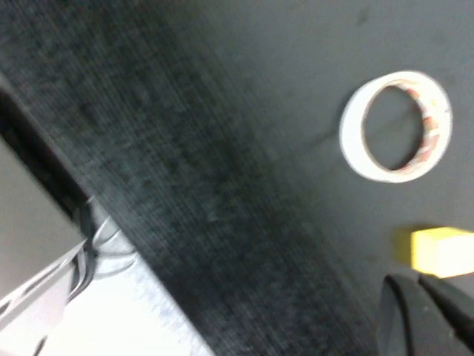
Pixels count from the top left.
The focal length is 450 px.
A grasp on the white tape roll requires a jaw opening of about 4 inches.
The camera is separated from the white tape roll by 16 inches.
The straight-line distance between the white tape roll located at column 432, row 99 and the yellow block located at column 441, row 250 is 5 inches.
